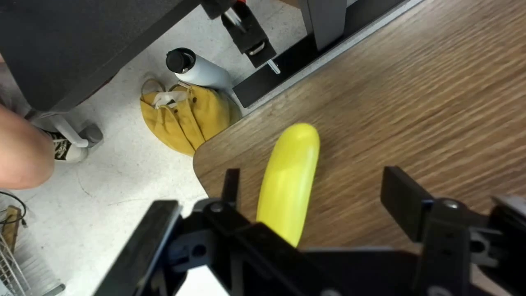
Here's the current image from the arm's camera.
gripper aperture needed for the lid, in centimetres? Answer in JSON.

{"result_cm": 6}

